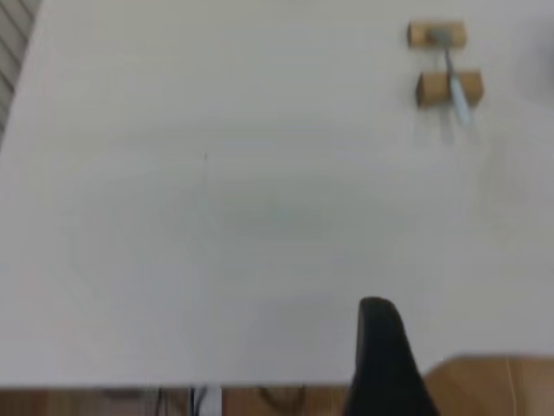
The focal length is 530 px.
1. Along the viewing direction, how far away is the spot at <229, 102>? In m, please. Round it.
0.57
2. The spot at <464, 34> or the spot at <317, 230>, farther from camera?
spot at <464, 34>
3. How far back from the lens is the spot at <43, 354>? In m, please. Round it.
0.47
4. Tell me how far into the scene the spot at <66, 311> sits, measured from the camera. In m, please. Round it.
0.48
5. Distance between the spot at <540, 116> and the spot at <43, 354> please
In m, please. Round it.
0.53
6. Which one is more in the foreground, the spot at <540, 116> or the spot at <351, 367>?
spot at <351, 367>
7. Distance from the spot at <464, 34> to the spot at <66, 311>? In m, please. Round it.
0.50
